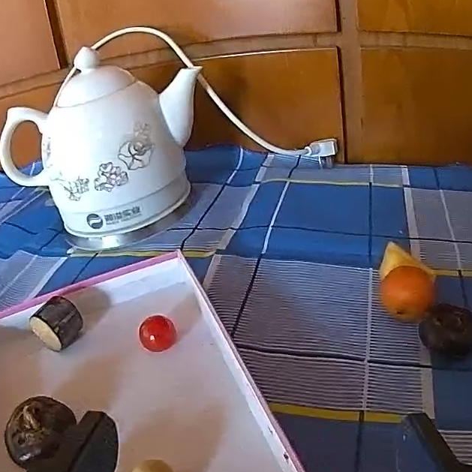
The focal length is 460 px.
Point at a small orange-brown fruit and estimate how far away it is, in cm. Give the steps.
Location: (406, 290)
Edge pixels: (407, 265), (407, 320)
Span in the image = 320 - 265 = 55 px
Physical span: about 3.9 cm
Distance = focal length * physical span / span in the image = 460 * 3.9 / 55 = 32.6 cm
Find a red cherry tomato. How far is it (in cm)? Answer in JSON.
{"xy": [155, 331], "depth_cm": 31.1}
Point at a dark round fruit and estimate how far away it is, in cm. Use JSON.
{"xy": [39, 422], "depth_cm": 24.8}
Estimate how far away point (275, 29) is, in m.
0.483
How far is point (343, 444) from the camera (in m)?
0.248
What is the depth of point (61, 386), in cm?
30.4
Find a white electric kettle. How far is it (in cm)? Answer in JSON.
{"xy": [114, 137], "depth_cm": 39.7}
